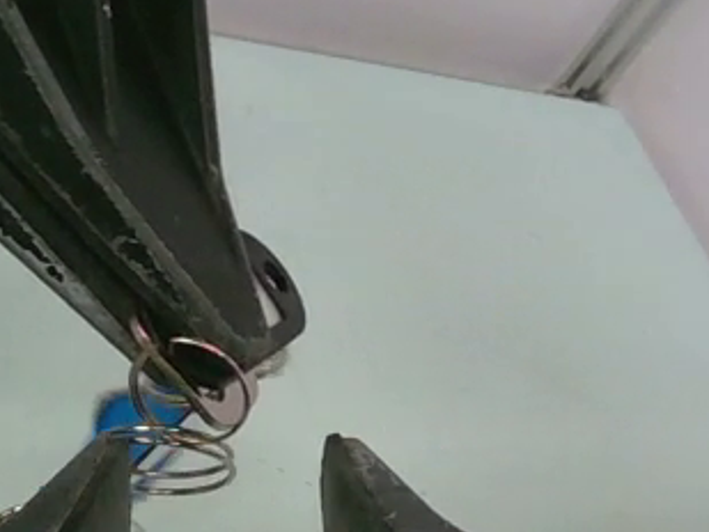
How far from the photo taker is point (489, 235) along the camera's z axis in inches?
27.54

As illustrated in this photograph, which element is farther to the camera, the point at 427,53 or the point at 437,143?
the point at 427,53

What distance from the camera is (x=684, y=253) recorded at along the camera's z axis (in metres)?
0.796

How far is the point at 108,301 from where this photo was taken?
0.443ft

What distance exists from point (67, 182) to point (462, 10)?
30.02 inches

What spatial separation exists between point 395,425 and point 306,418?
5.5 centimetres

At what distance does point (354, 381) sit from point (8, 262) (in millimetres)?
200

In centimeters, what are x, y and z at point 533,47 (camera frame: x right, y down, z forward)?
(15.2, -19.0, 90.7)

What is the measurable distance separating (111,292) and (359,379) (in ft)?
1.403

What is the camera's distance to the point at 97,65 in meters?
0.135

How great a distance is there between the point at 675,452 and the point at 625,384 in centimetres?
5.3

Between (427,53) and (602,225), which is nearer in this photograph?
(602,225)

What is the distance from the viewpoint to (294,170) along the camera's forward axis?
0.651m

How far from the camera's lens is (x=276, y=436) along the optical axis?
505 millimetres

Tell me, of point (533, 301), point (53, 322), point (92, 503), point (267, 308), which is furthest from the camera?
point (533, 301)

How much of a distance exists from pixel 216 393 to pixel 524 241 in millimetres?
587

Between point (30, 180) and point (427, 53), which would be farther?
point (427, 53)

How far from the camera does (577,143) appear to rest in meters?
0.831

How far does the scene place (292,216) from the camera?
62.1cm

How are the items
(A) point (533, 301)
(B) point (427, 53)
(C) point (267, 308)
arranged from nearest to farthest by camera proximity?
(C) point (267, 308)
(A) point (533, 301)
(B) point (427, 53)

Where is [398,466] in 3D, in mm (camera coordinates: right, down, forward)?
(22, 108, 530)

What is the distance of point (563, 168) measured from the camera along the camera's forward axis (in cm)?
79.7

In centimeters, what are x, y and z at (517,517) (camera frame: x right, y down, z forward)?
(8.7, 13.8, 54.4)
